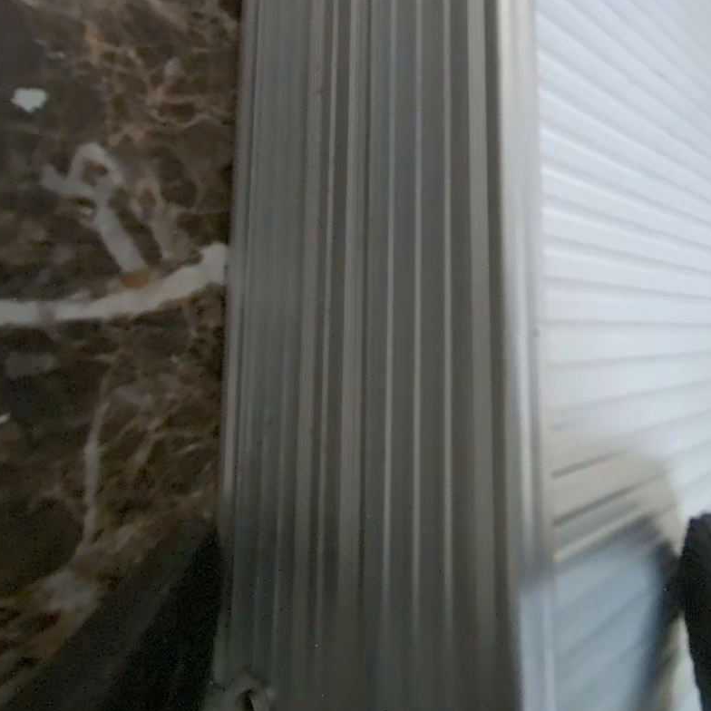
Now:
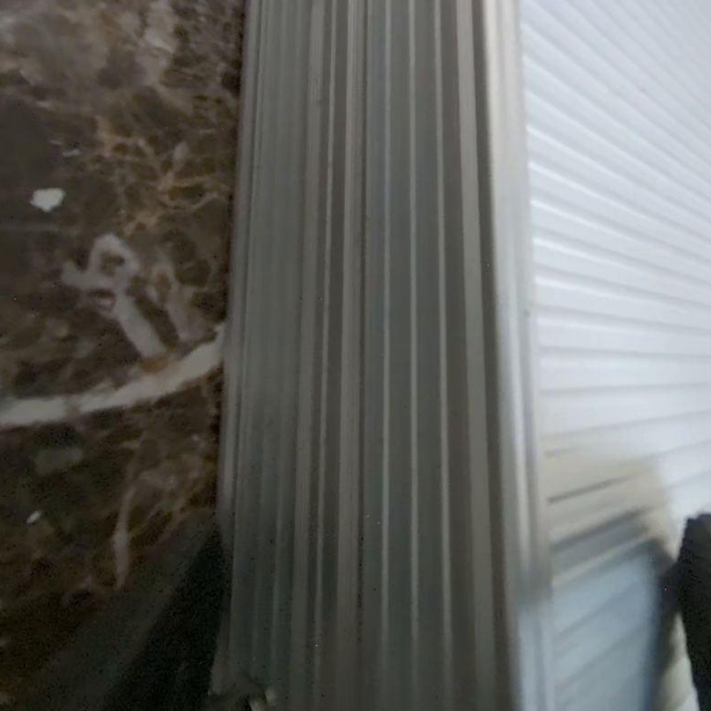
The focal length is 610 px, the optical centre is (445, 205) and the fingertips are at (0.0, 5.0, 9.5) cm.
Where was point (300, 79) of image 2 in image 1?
[302, 25]
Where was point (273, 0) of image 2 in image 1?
out of view
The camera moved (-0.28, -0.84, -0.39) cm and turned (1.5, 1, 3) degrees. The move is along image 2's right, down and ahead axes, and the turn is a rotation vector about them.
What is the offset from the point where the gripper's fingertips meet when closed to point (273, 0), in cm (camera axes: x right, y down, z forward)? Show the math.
Match in image 1: out of view, so can't triangulate
Estimated depth ≈ 12.0 cm
Right of the camera ≈ -3.4 cm
Down from the camera ≈ -3.8 cm
Offset = (right, down, depth) - fingertips = (-3.4, -3.8, 12.0) - (0.0, 5.0, 9.5) = (-3.4, -8.8, 2.5) cm
Between the fingers? no
